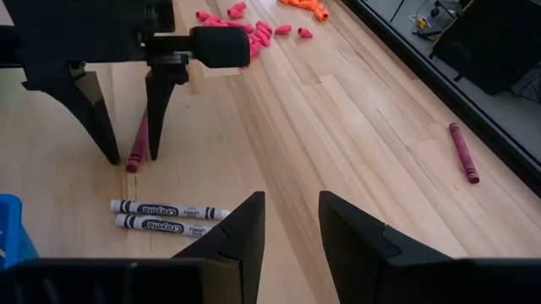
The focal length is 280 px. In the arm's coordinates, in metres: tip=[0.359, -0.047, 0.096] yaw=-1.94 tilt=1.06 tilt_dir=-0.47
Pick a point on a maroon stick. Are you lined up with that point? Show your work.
Maroon stick: pixel (137, 143)
Where the gripper would land, going straight down: (260, 276)
Gap right in the image ≈ -0.110 m
Gap up in the image ≈ 0.101 m
Image right, in the arm's axes = (cos(yaw), sin(yaw)) = (cos(-1.94), sin(-1.94)) = (-0.361, -0.933)
Image up, in the arm's axes = (-sin(yaw), cos(yaw)) = (0.933, -0.361)
Move = gap right × image right + gap up × image up = -0.110 × (-0.361, -0.933) + 0.101 × (0.933, -0.361) = (0.134, 0.066) m
Goal = tip + move = (0.359, -0.047) + (0.134, 0.066) = (0.493, 0.019) m
Length of the move = √(0.134² + 0.066²) = 0.149 m
Lined up (within 0.02 m)? 0.149 ≥ 0.02, so no
